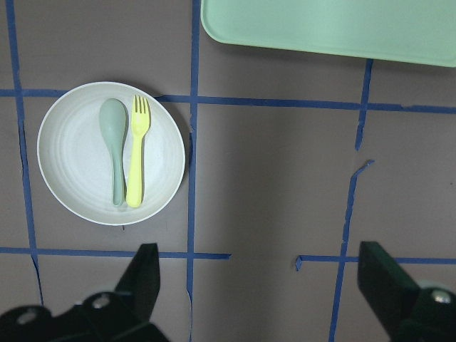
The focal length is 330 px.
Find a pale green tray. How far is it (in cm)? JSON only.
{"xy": [414, 31], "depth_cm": 44.1}
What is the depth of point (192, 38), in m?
0.44
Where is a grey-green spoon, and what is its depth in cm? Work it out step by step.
Position in the image: (112, 113)
Opposite edges: (113, 98), (113, 202)
Apparent span = 202 - 98 = 104 px
Real span ~ 14.4 cm
Distance from the camera = focal length * real span / apparent span = 330 * 14.4 / 104 = 45.7 cm
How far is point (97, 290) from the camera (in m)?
0.52
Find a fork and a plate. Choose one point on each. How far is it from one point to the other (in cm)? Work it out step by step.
Fork: at (140, 110), depth ~ 44.5 cm
Plate: at (73, 156), depth ~ 46.8 cm
Difference across the image ~ 11.6 cm
Depth difference = 46.8 - 44.5 = 2.3 cm
Total distance = sqrt(difference across the image**2 + depth difference**2) = sqrt(11.6**2 + 2.3**2) = 11.8 cm
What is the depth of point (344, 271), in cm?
52.9
